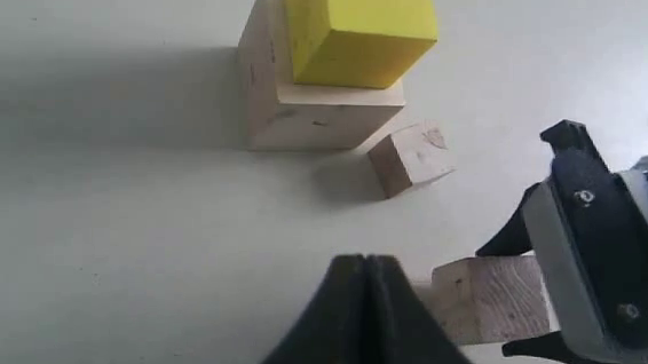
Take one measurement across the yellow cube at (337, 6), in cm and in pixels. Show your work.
Actual size ≈ 8.5 cm
Edges: (285, 6), (432, 6)
Size in pixels = 432 − 285 = 147 px
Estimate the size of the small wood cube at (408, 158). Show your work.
Actual size ≈ 5.2 cm
Edges: (377, 172), (444, 143)
Size in pixels = √((444 − 377)² + (172 − 143)²) = 73 px
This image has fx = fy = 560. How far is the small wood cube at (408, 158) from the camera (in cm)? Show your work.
Distance = focal length × actual size / size in pixels = 560 × 5.2 / 73 = 39.9 cm
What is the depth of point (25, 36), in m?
0.348
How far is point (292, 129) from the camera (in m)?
0.350
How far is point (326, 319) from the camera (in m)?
0.088
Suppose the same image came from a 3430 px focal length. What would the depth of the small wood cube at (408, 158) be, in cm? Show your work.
Distance = focal length × actual size / size in pixels = 3430 × 5.2 / 73 = 244.3 cm
